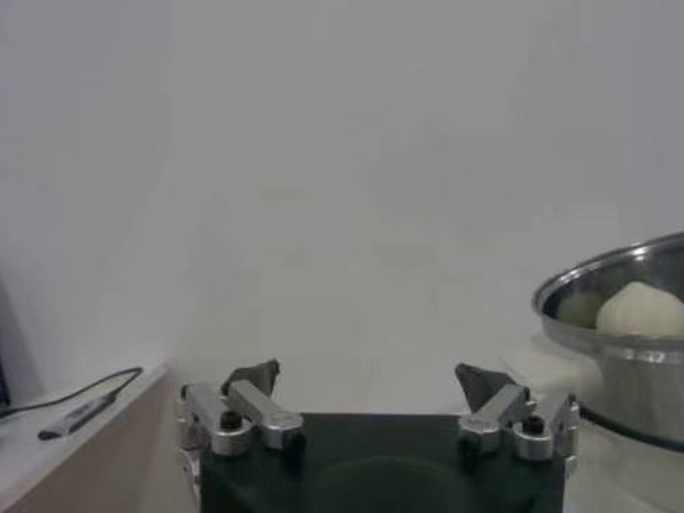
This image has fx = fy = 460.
- range to point 665,34: 63 cm
- depth to point 190,372: 72 cm
- sensor-to-point 502,117 distance: 66 cm
